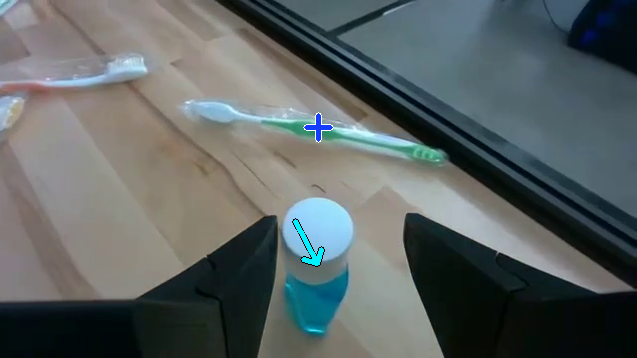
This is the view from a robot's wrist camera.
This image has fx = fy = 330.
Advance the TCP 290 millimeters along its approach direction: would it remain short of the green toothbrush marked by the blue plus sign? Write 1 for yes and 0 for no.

0

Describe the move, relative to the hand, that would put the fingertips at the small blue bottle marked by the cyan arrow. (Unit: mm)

left: 10 / down: 2 / back: 15

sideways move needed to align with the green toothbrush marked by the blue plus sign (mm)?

left: 9

